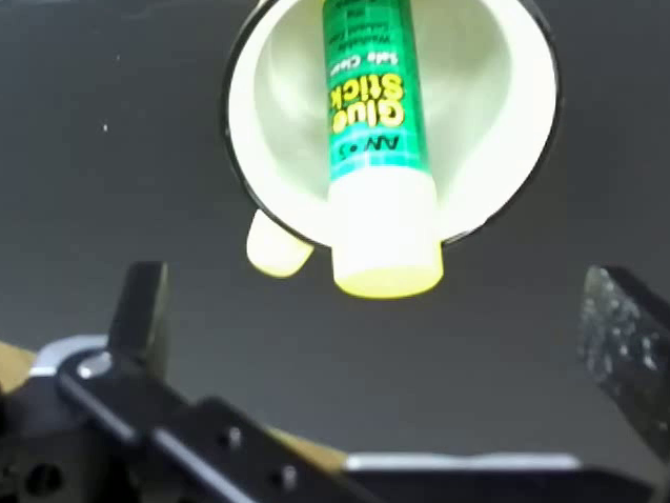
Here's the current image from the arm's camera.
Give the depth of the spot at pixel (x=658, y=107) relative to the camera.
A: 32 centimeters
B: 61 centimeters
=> A
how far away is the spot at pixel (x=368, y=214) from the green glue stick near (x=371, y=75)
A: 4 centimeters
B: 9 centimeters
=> A
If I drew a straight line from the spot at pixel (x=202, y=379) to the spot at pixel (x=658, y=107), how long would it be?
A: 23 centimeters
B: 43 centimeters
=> A
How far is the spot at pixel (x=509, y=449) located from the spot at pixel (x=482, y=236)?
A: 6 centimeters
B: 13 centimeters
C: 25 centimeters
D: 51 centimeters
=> B
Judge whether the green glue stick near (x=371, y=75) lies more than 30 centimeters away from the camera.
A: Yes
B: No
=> B
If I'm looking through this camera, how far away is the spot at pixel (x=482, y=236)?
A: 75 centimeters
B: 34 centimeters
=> B
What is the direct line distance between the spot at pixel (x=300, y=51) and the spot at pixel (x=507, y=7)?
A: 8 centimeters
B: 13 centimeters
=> A
